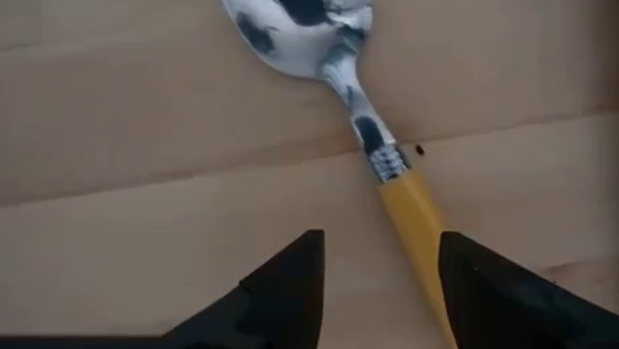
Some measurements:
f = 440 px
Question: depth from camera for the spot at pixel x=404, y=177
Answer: The spot at pixel x=404, y=177 sits about 5.0 inches away.

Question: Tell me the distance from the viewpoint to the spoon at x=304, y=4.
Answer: 5.0 inches, roughly.

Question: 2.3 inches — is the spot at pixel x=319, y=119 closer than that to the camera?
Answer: nope

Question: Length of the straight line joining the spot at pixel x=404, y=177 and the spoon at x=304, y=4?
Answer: Just about 2.3 inches.

